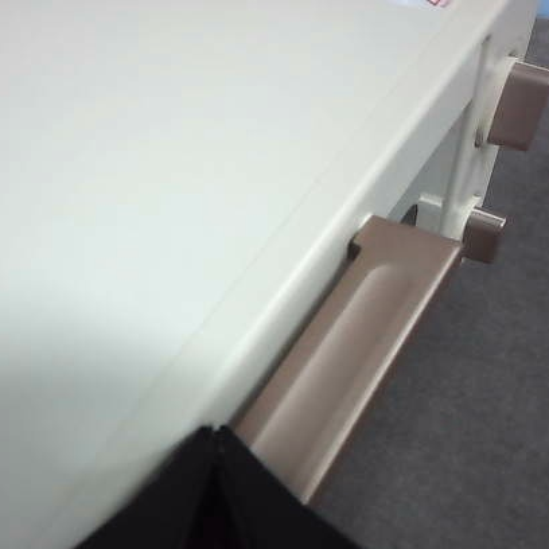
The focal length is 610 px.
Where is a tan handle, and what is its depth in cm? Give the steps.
Pixel: (303, 416)
Edges: (307, 326), (384, 374)
Apparent span = √((384 - 307)² + (374 - 326)²) = 91 px
Real span ≈ 2.2 cm
Depth = focal length · real span / apparent span = 610 · 2.2 / 91 = 14.7 cm
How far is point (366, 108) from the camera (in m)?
0.180
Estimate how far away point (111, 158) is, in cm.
18.2
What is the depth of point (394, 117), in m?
0.176
